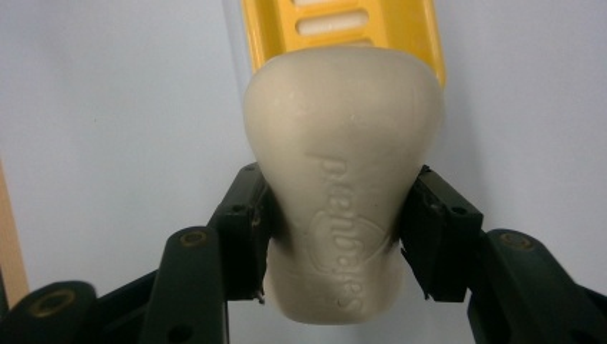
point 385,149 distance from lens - 2.6 inches
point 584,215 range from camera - 7.7 inches
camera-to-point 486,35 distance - 7.5 inches
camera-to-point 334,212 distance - 2.8 inches
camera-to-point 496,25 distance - 7.5 inches
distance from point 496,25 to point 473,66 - 1.2 inches
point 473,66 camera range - 7.5 inches
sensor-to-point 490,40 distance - 7.5 inches
